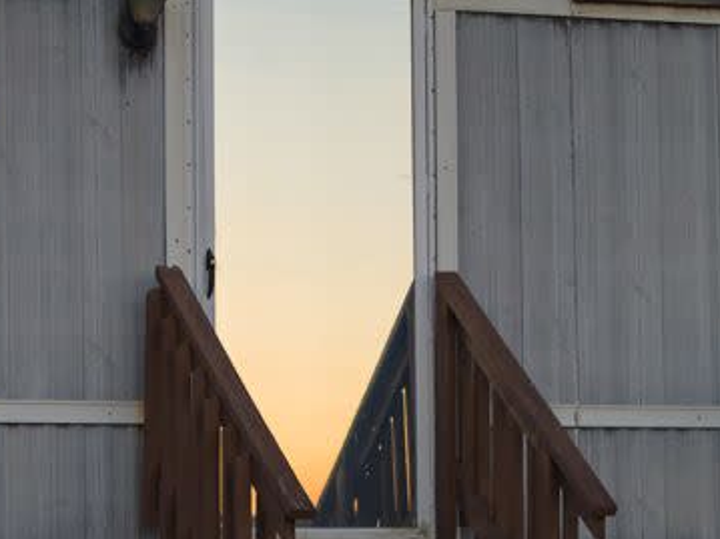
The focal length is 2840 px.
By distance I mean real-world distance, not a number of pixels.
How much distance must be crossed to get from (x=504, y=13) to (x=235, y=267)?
1.44m

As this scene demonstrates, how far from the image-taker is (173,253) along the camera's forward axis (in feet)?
33.8

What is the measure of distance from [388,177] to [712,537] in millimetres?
1875

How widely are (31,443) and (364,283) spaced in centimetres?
141

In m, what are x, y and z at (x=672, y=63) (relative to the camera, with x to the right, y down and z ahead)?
(1.21, -0.80, 11.06)

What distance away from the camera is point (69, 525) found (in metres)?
10.1

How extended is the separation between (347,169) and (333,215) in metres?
0.19

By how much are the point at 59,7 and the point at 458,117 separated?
157cm

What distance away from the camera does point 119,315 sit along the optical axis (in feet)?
33.5

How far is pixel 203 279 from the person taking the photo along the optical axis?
10.3 meters

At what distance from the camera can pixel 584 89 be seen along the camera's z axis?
10.9 metres

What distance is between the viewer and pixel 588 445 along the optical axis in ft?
35.3

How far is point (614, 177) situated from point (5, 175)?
2.38 m

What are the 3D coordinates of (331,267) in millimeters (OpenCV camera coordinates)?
(-104, -7, 10530)

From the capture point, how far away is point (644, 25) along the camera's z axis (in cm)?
1103

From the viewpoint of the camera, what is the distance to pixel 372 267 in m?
10.6

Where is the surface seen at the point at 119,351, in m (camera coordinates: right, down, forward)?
(-0.86, 0.30, 10.19)

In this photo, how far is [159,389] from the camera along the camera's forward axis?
33.1ft
